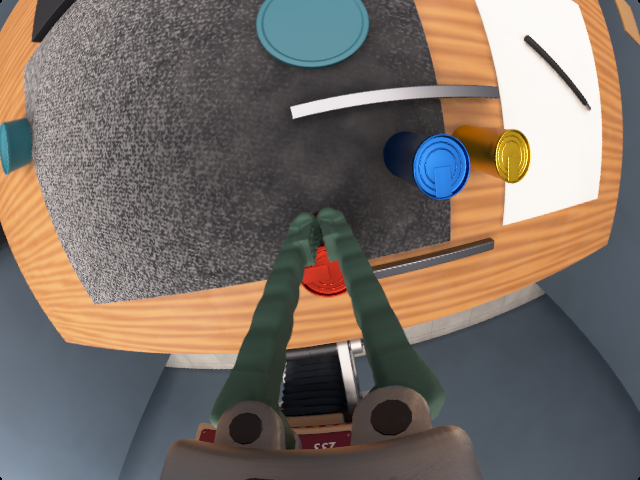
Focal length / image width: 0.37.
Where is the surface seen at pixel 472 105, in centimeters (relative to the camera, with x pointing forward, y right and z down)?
(19.7, 16.8, -14.8)

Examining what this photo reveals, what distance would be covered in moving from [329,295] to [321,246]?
0.046 metres

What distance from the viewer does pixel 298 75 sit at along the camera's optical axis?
0.185 m

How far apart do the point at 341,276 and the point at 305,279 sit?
28 millimetres

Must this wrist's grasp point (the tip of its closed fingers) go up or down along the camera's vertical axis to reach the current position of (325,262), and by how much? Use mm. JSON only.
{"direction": "down", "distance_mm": 26}

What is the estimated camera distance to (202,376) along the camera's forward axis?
58.79 inches

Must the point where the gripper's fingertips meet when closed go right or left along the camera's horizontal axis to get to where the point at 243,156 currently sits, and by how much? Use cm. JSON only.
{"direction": "left", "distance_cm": 7.4}

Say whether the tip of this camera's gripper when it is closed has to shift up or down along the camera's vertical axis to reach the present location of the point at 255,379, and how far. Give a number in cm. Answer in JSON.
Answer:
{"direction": "down", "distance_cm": 5.0}

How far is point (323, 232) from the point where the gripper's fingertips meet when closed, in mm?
33

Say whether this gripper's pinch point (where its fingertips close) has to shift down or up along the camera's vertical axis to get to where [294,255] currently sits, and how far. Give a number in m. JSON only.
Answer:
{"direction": "down", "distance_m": 0.018}

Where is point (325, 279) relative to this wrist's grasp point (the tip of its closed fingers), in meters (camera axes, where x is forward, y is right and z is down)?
(0.012, 0.005, 0.040)

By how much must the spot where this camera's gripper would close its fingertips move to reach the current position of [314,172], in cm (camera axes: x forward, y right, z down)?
(5.3, -0.5, -5.6)

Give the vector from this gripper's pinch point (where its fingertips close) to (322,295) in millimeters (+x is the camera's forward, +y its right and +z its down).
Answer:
(18, 3, 54)

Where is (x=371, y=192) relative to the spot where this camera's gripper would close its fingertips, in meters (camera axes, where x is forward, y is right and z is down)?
(0.062, 0.053, -0.039)

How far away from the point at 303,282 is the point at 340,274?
3.0 cm

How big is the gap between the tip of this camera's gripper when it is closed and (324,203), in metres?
0.072

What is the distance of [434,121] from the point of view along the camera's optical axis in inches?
7.94

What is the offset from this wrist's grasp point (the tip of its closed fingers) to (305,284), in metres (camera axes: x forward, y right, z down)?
(0.016, -0.011, 0.045)

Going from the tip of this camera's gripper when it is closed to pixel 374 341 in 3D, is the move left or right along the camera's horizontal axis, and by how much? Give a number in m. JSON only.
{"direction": "right", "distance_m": 0.017}

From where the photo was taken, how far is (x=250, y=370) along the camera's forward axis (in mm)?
64
